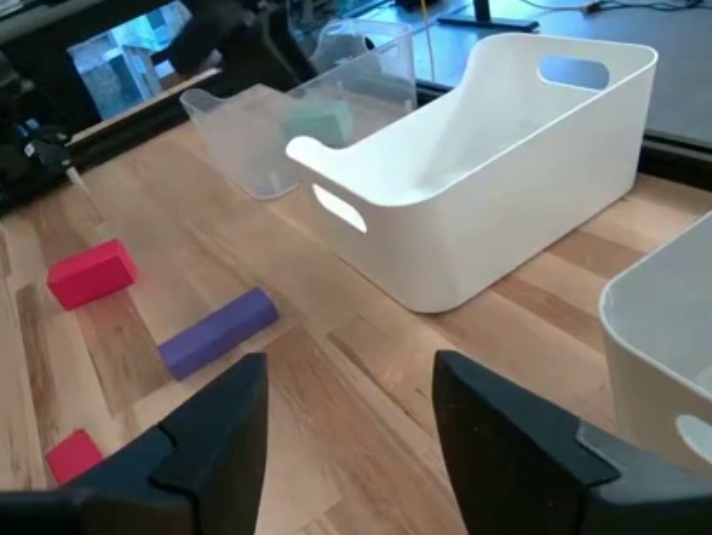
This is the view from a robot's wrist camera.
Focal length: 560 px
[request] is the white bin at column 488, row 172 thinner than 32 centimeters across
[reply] Yes.
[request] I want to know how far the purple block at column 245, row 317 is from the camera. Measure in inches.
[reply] 14.0 inches.
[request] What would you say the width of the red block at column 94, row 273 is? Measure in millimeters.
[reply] 39 millimeters.
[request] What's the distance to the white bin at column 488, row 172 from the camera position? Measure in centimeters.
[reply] 27.6 centimeters.
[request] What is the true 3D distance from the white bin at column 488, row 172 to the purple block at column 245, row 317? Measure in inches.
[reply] 6.6 inches.
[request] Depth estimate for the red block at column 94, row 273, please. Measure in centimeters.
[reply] 44.0 centimeters.
